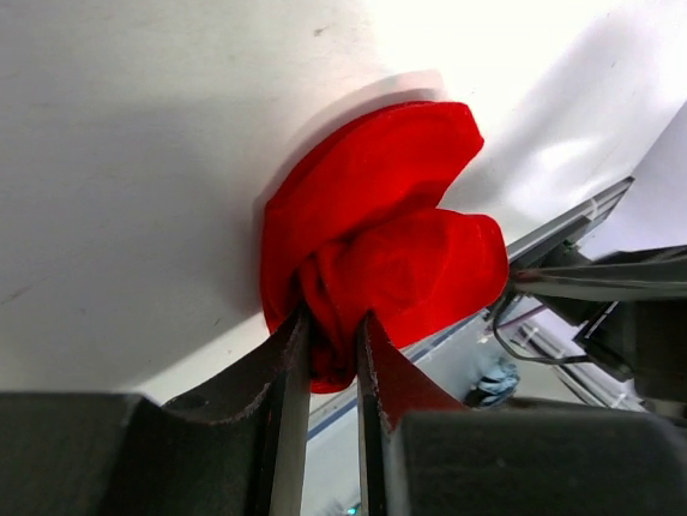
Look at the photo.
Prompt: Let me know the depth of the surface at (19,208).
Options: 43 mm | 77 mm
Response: 77 mm

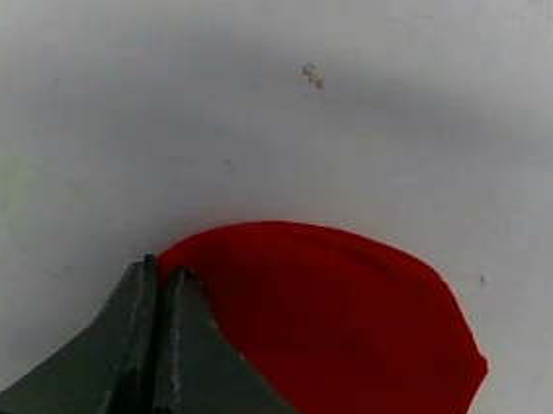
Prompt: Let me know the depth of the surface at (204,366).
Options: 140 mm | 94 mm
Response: 94 mm

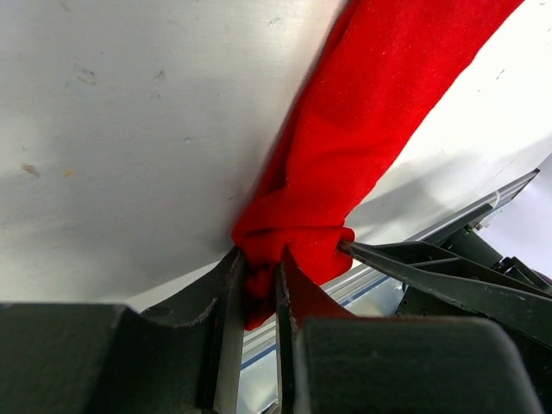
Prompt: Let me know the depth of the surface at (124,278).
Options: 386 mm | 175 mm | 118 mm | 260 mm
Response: 118 mm

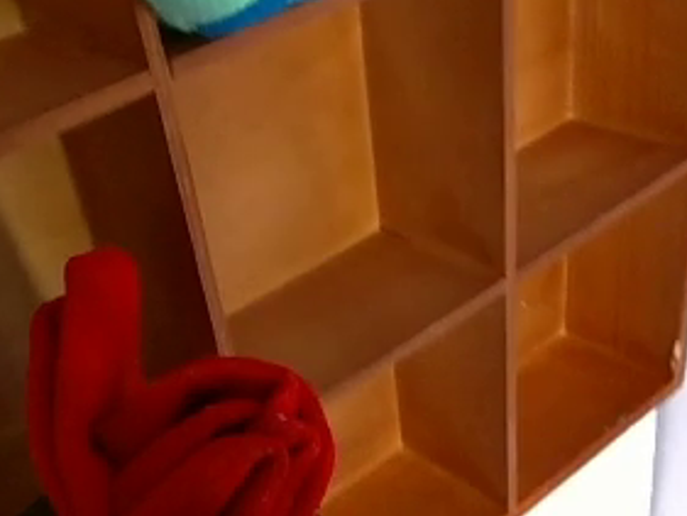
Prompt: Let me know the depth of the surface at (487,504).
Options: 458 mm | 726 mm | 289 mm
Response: 289 mm

